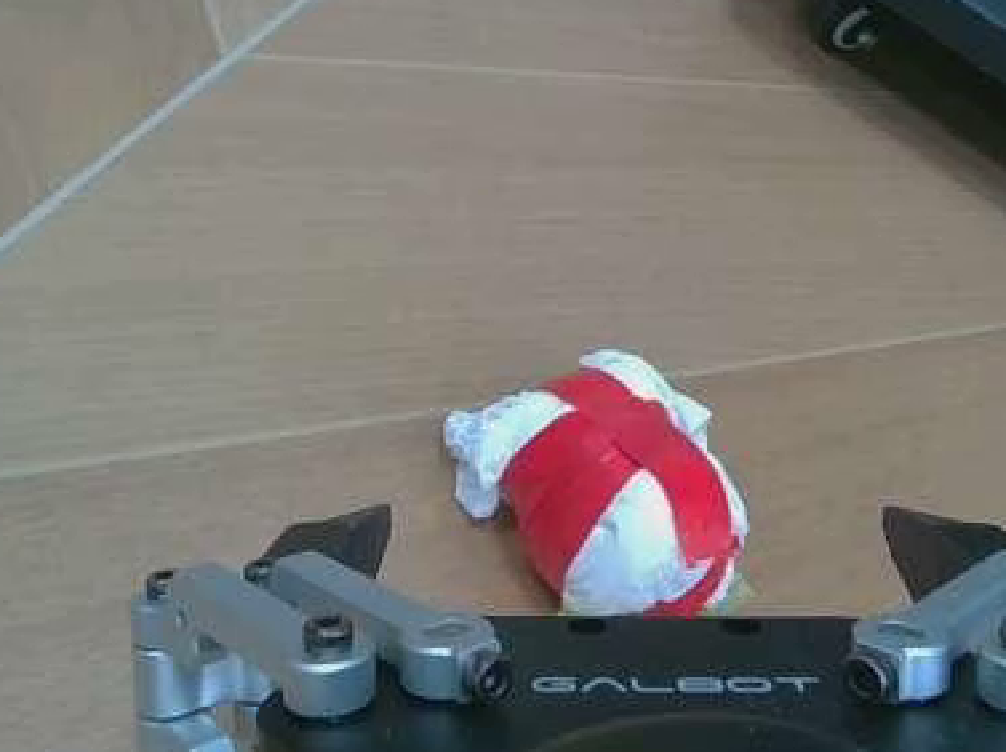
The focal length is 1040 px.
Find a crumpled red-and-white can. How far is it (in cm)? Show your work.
Location: (607, 484)
Edge pixels: (518, 537), (714, 453)
Span in the image = sqrt((714 - 518)**2 + (537 - 453)**2) = 213 px
Actual span ~ 5.2 cm
Distance from the camera = focal length * actual span / span in the image = 1040 * 5.2 / 213 = 25.4 cm
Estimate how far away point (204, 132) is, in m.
0.31
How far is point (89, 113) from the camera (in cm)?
29.4
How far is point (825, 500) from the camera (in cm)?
33.0
